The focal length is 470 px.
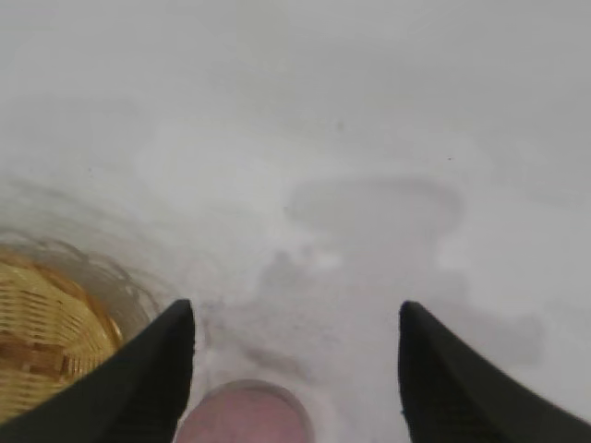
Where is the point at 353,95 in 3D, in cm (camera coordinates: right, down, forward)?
(2.8, -5.9, 24.2)

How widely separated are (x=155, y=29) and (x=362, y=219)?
6.12 inches

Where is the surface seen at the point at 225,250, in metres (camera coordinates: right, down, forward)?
(-0.037, 0.020, 0.243)

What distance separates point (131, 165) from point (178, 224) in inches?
1.68

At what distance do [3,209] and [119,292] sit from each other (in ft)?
0.277

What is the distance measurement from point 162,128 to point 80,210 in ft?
0.206

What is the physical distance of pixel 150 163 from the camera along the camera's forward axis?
0.255 m

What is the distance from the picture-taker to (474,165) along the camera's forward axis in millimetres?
229

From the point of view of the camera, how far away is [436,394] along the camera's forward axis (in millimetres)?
95

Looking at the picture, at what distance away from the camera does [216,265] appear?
243 mm

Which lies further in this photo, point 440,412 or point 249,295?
point 249,295

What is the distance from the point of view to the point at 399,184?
0.233 meters

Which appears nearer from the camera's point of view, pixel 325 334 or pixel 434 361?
pixel 434 361

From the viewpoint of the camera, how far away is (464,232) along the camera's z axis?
0.226 meters

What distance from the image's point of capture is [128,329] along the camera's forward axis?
24.6cm

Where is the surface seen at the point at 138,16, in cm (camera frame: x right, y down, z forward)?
(-8.9, -10.9, 26.6)

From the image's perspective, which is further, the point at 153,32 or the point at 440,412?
the point at 153,32

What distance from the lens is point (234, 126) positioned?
0.250 meters

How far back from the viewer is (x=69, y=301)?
22.5cm

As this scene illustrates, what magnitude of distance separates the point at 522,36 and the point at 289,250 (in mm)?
154

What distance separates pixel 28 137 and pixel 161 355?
225 millimetres
